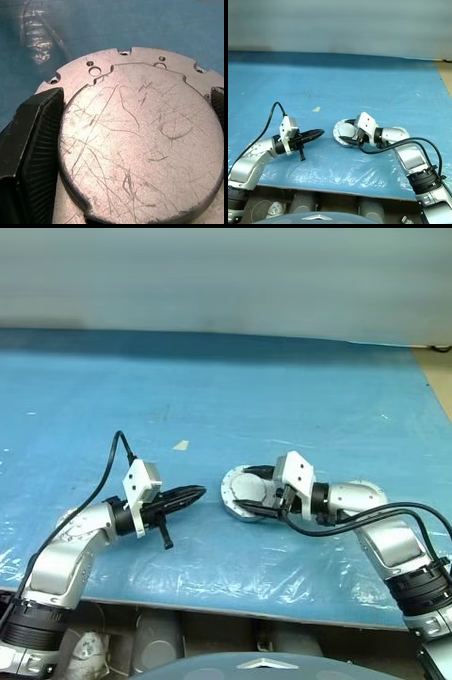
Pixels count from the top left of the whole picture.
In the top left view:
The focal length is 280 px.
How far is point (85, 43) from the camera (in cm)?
18.8
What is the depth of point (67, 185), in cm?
7.7
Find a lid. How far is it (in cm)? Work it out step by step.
Pixel: (143, 146)
Edge pixels: (92, 84), (190, 219)
Span in the image = √((190 - 92)² + (219 - 84)²) = 167 px
Physical span ≈ 5.1 cm
Distance = focal length × physical span / span in the image = 280 × 5.1 / 167 = 8.6 cm
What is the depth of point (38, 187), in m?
0.069
